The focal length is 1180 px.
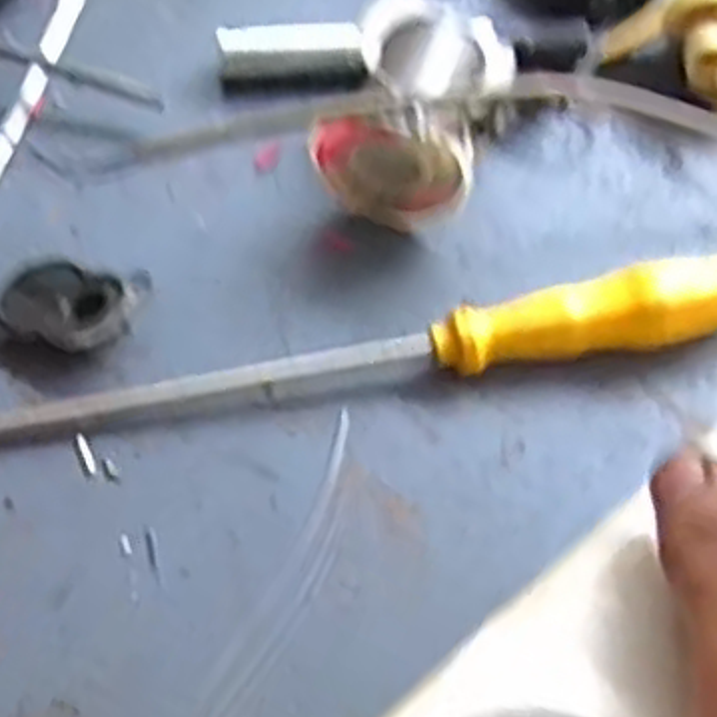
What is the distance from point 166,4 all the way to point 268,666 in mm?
266

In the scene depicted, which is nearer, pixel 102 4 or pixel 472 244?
pixel 472 244

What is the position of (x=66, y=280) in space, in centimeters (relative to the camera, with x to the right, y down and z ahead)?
(-9.5, -2.5, 37.7)

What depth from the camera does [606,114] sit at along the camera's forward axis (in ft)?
1.44

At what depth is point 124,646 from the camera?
328mm

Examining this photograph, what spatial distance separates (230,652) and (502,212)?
17.9cm

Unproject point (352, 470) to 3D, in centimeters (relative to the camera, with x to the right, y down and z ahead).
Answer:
(-0.2, 3.4, 35.7)

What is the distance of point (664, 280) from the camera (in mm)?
369

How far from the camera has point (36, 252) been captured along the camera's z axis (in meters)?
0.39

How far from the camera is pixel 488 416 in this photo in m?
0.37

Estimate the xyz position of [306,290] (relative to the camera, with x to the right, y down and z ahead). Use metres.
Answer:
(-0.017, -0.023, 0.394)

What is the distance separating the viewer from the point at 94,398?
1.196 feet

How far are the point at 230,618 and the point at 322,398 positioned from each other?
7.5 centimetres

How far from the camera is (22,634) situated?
32.7 cm

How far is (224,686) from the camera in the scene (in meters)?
0.32

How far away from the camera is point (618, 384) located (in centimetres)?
37.8

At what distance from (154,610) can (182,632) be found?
0.42 inches

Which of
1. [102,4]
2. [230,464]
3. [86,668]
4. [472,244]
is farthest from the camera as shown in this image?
[102,4]

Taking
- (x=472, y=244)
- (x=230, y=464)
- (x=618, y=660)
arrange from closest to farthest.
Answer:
(x=618, y=660) < (x=230, y=464) < (x=472, y=244)

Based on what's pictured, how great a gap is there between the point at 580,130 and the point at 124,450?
0.20m

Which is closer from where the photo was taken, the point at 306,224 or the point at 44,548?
the point at 44,548

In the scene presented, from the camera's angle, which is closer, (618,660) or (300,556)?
(618,660)
